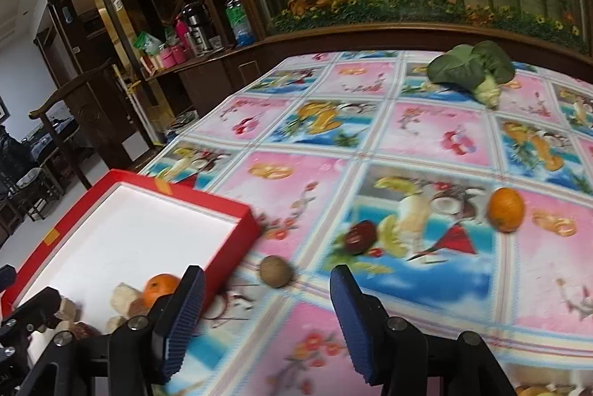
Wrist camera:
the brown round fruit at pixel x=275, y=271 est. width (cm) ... 2
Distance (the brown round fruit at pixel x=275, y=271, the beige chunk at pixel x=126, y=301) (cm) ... 11
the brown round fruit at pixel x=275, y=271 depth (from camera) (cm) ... 17
